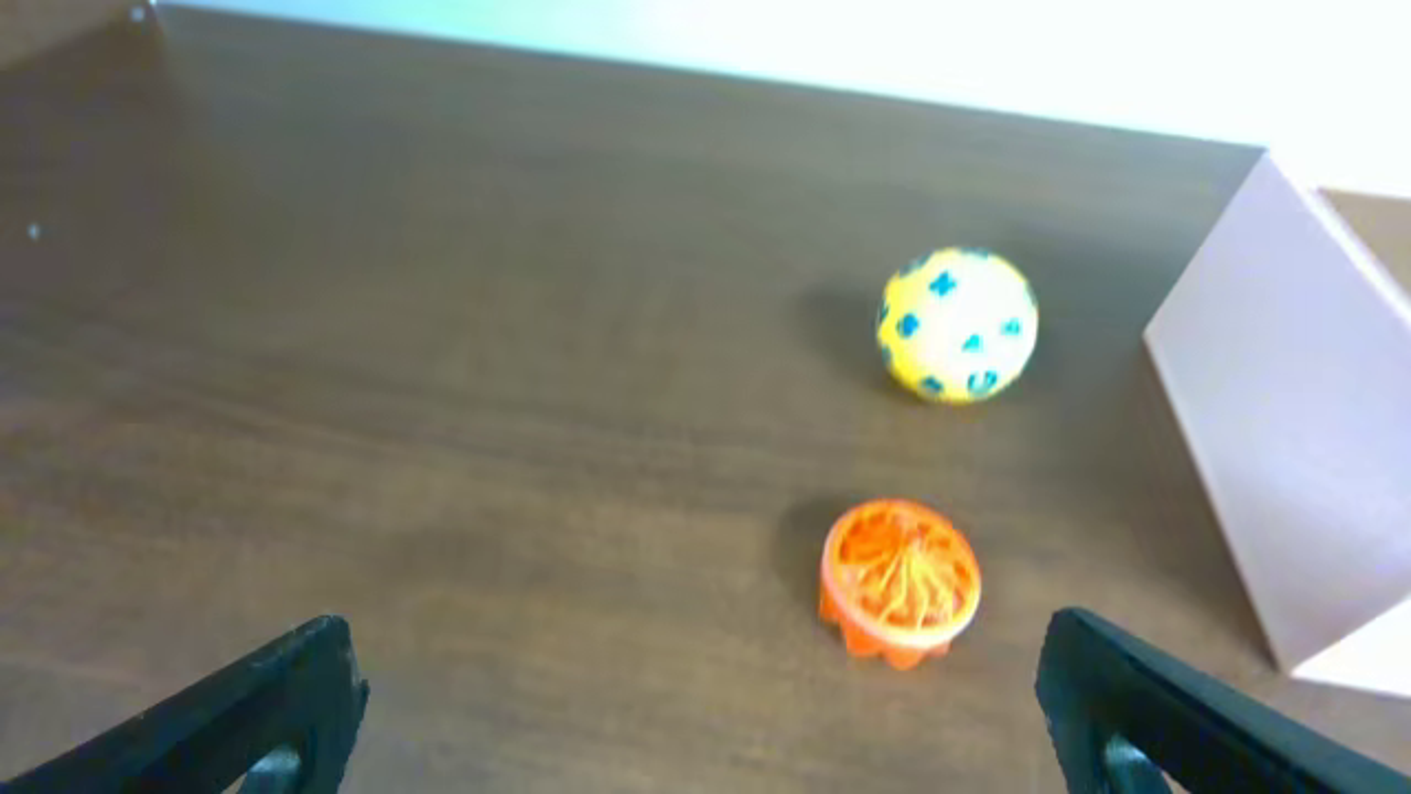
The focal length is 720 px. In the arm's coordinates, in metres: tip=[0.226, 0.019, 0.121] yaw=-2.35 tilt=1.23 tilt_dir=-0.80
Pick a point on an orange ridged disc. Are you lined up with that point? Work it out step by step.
Orange ridged disc: pixel (898, 596)
Going straight down, the gripper lands: below the picture
Error right in the picture: about 0.070 m
Error up in the picture: about 0.073 m
Picture right, in the arm's axes = (cos(yaw), sin(yaw)) = (cos(-2.35), sin(-2.35)) = (-0.703, -0.711)
Picture up, in the arm's axes = (-sin(yaw), cos(yaw)) = (0.711, -0.703)
Move = error right * picture right + error up * picture up = 0.070 * (-0.703, -0.711) + 0.073 * (0.711, -0.703) = (0.003, -0.101) m
Goal = tip + move = (0.226, 0.019) + (0.003, -0.101) = (0.229, -0.082) m
Length of the move = sqrt(0.003^2 + (-0.101)^2) = 0.101 m
Lined up (within 0.02 m)? 0.101 >= 0.02, so no
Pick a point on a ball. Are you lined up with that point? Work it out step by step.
Ball: pixel (957, 316)
Going straight down, the gripper lands: below the picture
Error right in the picture: about 0.104 m
Error up in the picture: about 0.179 m
Picture right, in the arm's axes = (cos(yaw), sin(yaw)) = (cos(-2.35), sin(-2.35)) = (-0.703, -0.711)
Picture up, in the arm's axes = (-sin(yaw), cos(yaw)) = (0.711, -0.703)
Move = error right * picture right + error up * picture up = 0.104 * (-0.703, -0.711) + 0.179 * (0.711, -0.703) = (0.054, -0.200) m
Goal = tip + move = (0.226, 0.019) + (0.054, -0.200) = (0.280, -0.181) m
Length of the move = sqrt(0.054^2 + (-0.200)^2) = 0.207 m
Lined up (within 0.02 m)? 0.207 >= 0.02, so no
